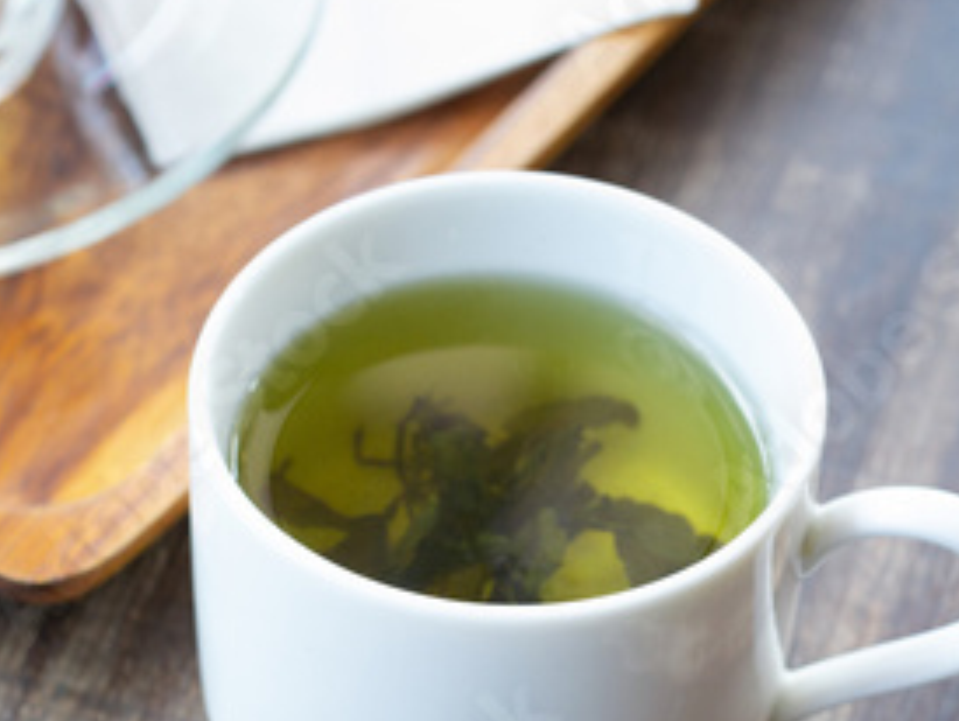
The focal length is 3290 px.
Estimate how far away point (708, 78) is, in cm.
57.5
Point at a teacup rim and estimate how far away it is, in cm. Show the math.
Location: (460, 607)
Opposite edges: (194, 362), (817, 453)
Span in the image = √((817 − 194)² + (453 − 362)²) = 630 px
True span ≈ 7.8 cm
Depth = focal length × true span / span in the image = 3290 × 7.8 / 630 = 40.7 cm
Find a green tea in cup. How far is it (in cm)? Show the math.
Location: (502, 446)
Opposite edges: (243, 425), (761, 460)
Span in the image = √((761 − 243)² + (460 − 425)²) = 519 px
True span ≈ 7.1 cm
Depth = focal length × true span / span in the image = 3290 × 7.1 / 519 = 45.0 cm
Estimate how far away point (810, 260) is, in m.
0.539
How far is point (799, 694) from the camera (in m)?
0.442
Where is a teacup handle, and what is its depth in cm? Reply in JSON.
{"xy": [925, 645], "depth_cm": 43.5}
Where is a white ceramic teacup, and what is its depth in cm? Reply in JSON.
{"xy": [533, 684], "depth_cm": 40.6}
